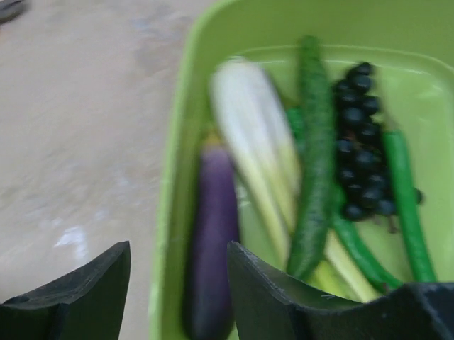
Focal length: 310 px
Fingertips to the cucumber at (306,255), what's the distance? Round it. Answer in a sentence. The straight-line distance between the gripper tips and the cucumber at (306,255) is 0.13 m.
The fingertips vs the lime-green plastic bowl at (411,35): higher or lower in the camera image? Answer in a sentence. The fingertips are lower in the camera image.
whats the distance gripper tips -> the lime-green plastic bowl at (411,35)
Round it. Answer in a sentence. From the fingertips, the distance to the lime-green plastic bowl comes to 0.29 m.
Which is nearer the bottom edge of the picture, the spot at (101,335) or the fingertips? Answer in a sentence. The spot at (101,335) is closer to the bottom edge than the fingertips.
